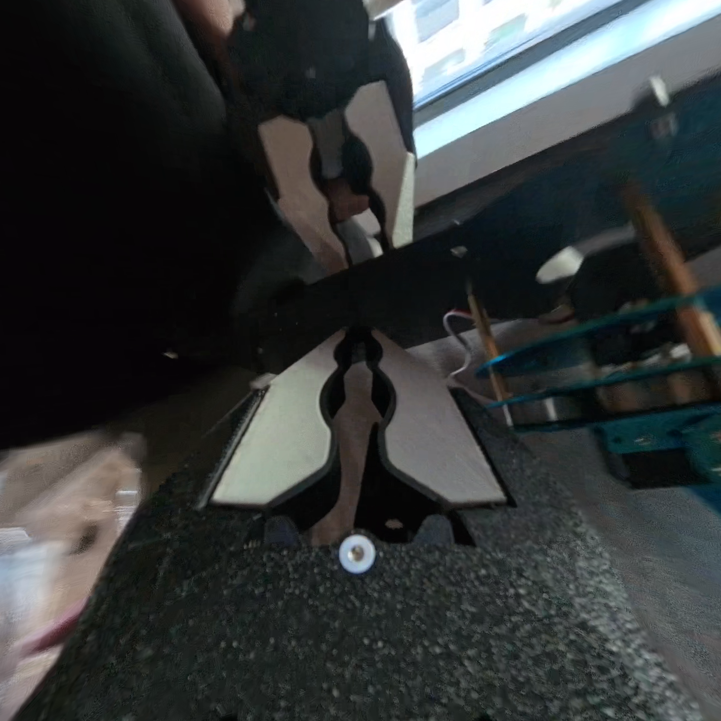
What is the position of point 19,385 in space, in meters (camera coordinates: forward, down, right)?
(0.202, 0.016, -0.227)

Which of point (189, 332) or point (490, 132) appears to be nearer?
point (189, 332)

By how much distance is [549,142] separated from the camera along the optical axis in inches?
58.15

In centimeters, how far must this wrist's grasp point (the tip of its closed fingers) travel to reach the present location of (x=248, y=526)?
10.7

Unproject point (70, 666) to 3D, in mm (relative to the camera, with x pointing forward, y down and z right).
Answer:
(43, 43, -41)

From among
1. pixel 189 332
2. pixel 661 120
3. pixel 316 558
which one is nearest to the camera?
pixel 316 558

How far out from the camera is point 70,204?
164mm

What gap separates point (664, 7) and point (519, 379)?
213.1 cm

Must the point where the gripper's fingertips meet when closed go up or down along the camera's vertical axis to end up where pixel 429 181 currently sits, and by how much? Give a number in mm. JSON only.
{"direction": "up", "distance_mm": 906}

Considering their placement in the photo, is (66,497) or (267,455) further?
(66,497)

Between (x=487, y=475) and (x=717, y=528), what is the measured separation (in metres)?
0.166

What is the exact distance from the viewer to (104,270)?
196 mm

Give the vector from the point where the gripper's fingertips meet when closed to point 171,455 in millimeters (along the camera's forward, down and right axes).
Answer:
(154, 111, -191)

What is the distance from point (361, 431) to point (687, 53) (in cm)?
215.6

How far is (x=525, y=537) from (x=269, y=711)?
48 mm

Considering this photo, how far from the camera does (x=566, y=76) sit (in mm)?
1304

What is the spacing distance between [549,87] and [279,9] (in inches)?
69.84

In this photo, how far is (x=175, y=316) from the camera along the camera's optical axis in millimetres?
259

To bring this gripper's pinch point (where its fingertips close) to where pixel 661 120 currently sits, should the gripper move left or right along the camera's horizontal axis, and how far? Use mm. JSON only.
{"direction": "right", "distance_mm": 73}

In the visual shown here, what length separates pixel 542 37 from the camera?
134.2 cm

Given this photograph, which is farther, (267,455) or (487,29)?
(487,29)

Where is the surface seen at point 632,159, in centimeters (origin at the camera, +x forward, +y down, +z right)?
(8.3, -5.5, 7.4)

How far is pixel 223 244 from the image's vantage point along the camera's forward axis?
0.245 metres

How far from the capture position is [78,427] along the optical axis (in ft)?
0.896

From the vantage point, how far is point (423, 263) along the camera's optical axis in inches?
4.65

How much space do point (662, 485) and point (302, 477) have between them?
121 millimetres

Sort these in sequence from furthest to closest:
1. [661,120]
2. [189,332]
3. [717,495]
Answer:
[189,332] > [717,495] > [661,120]
